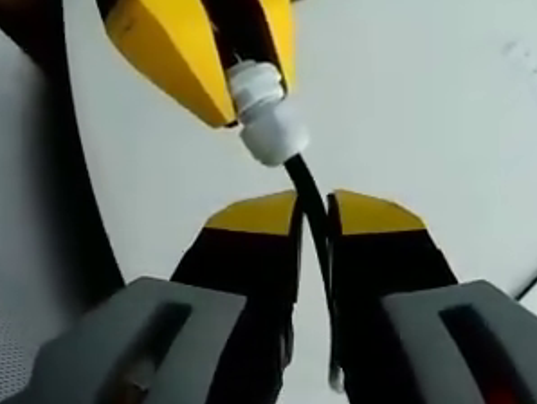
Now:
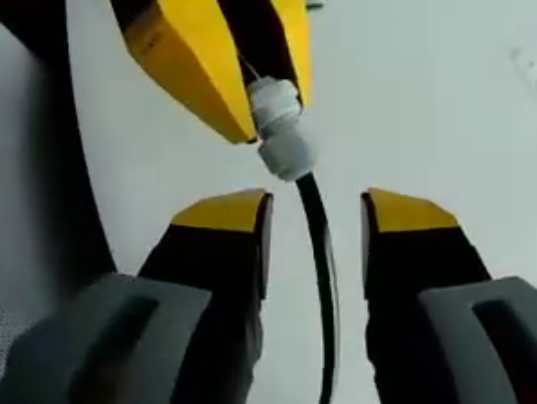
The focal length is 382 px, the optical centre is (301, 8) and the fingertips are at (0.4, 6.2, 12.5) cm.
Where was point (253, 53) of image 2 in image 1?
[232, 37]
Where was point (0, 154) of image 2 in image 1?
[1, 160]
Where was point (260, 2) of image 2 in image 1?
out of view
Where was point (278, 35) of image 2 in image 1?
[259, 18]
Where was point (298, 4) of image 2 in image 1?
out of view
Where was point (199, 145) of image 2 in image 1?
[198, 145]
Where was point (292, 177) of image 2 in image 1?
[278, 160]
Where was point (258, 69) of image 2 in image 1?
[239, 53]
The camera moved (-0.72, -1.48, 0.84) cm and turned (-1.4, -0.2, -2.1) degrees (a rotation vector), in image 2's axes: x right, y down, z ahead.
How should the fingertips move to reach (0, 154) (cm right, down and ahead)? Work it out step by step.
In image 1: (1, 160)
Lens distortion: too large to triangulate
Depth ~ 21.2 cm
Right of the camera ~ -23.4 cm
Down from the camera ~ 11.4 cm
Offset = (right, down, depth) - fingertips = (-23.4, 11.4, 21.2) - (0.4, 6.2, 12.5) = (-23.8, 5.2, 8.7) cm
If I closed now, would that point be between the fingertips? no
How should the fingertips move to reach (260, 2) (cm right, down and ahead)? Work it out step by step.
In image 1: out of view, so can't triangulate
Depth ~ 13.2 cm
Right of the camera = (x - centre x) * depth / focal length = (260 - 301) * 13.2 / 382 = -1.4 cm
Down from the camera = (y - centre y) * depth / focal length = (2 - 8) * 13.2 / 382 = -0.2 cm
Offset = (right, down, depth) - fingertips = (-1.4, -0.2, 13.2) - (0.4, 6.2, 12.5) = (-1.8, -6.4, 0.7) cm
If I closed now, would that point be between the fingertips? no
